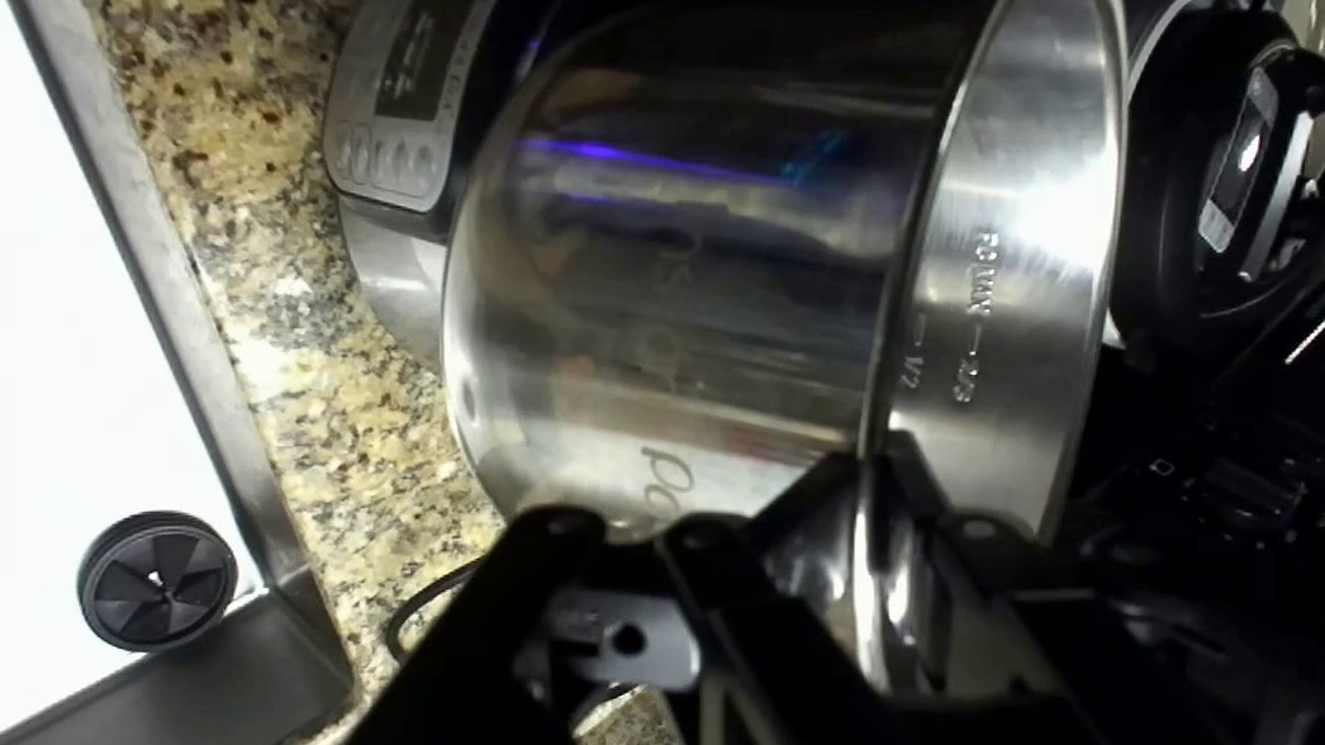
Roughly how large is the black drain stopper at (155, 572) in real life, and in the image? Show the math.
True span ~ 8.4 cm
Endpoints: (142, 515), (172, 647)
Span in pixels = sqrt((172 - 142)**2 + (647 - 515)**2) = 135 px
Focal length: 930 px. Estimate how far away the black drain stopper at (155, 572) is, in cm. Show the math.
Depth = focal length * true span / span in pixels = 930 * 8.4 / 135 = 57.9 cm
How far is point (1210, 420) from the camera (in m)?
0.671
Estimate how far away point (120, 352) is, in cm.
52.6
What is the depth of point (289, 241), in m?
0.423
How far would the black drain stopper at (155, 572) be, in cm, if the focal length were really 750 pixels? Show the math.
Depth = focal length * true span / span in pixels = 750 * 8.4 / 135 = 46.7 cm
